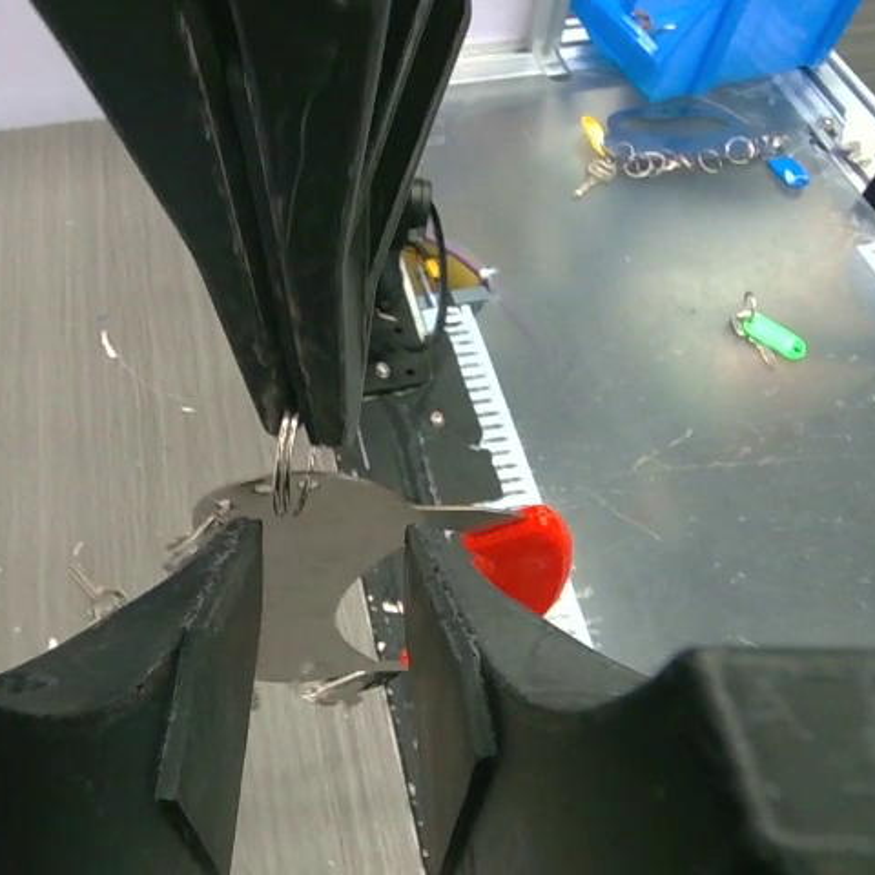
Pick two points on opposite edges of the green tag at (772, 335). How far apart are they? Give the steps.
Physical span ~ 5.0 cm
Edges: (744, 319), (804, 353)
Apparent span = sqrt((804 - 744)**2 + (353 - 319)**2) = 69 px
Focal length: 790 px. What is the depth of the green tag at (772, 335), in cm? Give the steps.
Distance = focal length * physical span / apparent span = 790 * 5.0 / 69 = 57.2 cm
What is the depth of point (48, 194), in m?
0.69
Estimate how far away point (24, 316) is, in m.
0.62
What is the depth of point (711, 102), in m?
0.75
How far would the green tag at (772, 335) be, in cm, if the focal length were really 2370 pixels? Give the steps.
Distance = focal length * physical span / apparent span = 2370 * 5.0 / 69 = 171.7 cm
